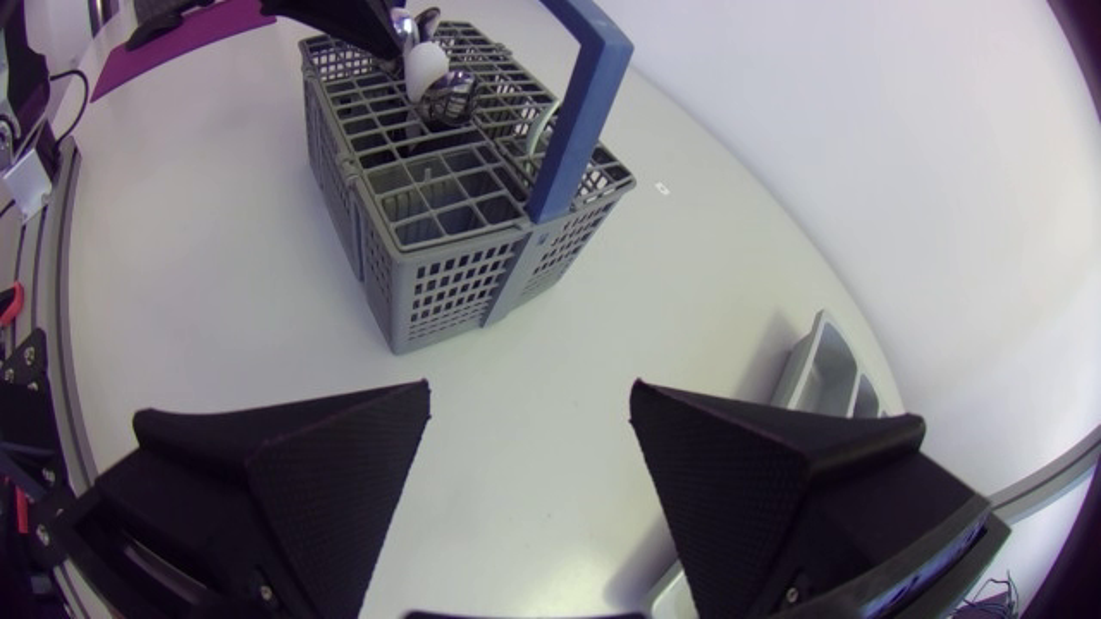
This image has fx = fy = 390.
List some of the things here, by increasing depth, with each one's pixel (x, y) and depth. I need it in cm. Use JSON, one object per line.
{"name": "gray plastic cutlery basket", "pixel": [441, 238], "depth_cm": 15.6}
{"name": "gray plastic tray", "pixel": [821, 373], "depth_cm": 36.1}

